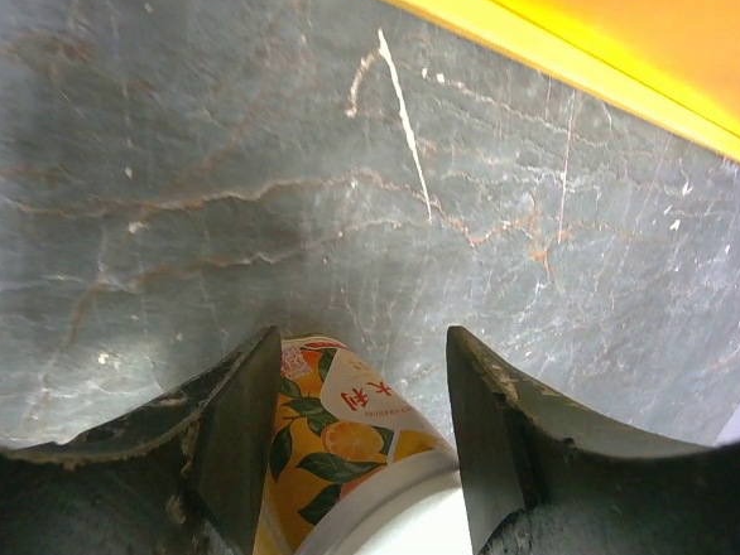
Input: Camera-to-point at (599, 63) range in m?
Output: 0.176
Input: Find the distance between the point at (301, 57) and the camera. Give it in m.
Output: 0.131
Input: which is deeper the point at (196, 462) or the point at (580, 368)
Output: point at (580, 368)
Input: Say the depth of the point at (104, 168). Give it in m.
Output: 0.116
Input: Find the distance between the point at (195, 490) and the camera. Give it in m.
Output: 0.076
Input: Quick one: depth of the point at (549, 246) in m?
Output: 0.236
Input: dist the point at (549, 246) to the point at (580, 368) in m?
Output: 0.120
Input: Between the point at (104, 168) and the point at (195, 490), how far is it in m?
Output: 0.080
